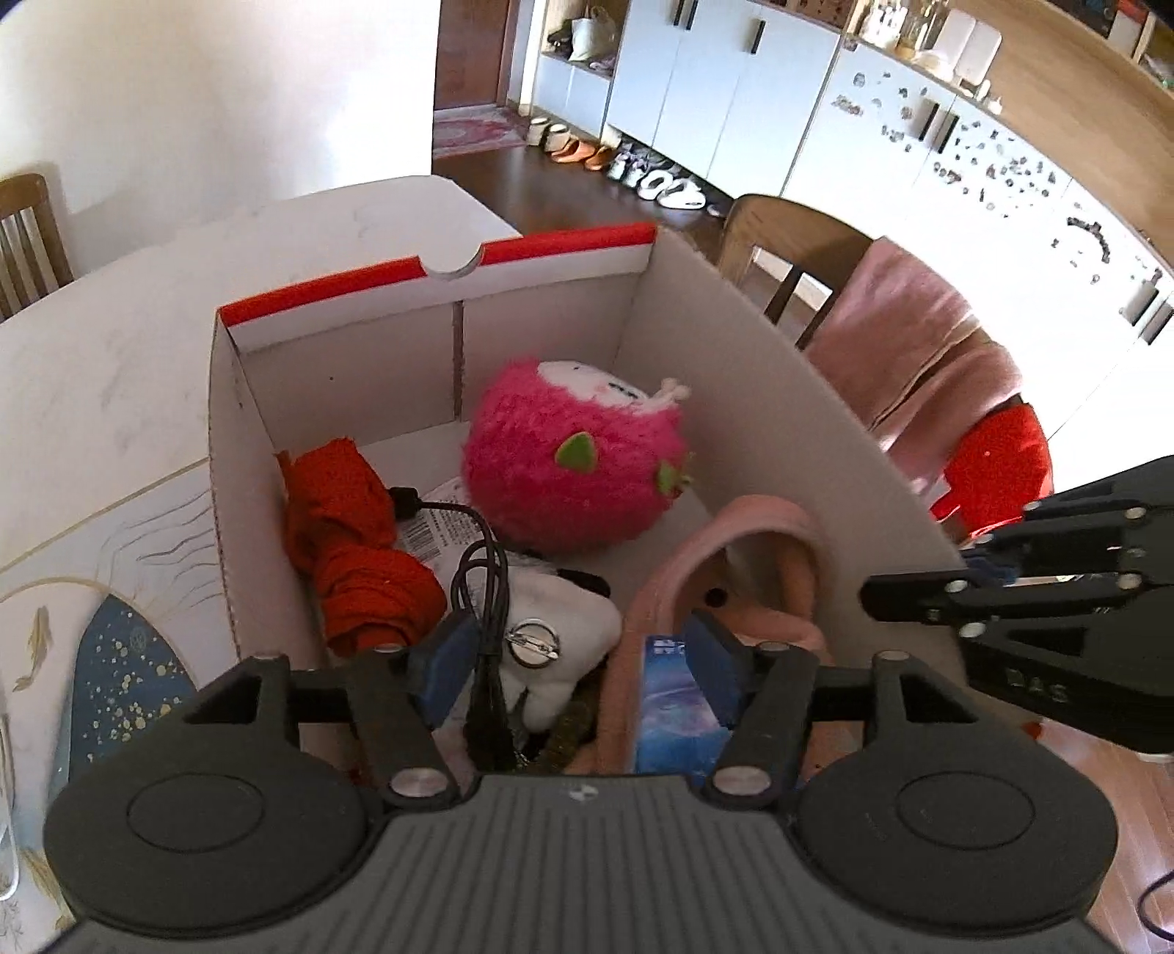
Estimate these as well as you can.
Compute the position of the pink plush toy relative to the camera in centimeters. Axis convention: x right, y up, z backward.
-0.3, 1.1, -19.8
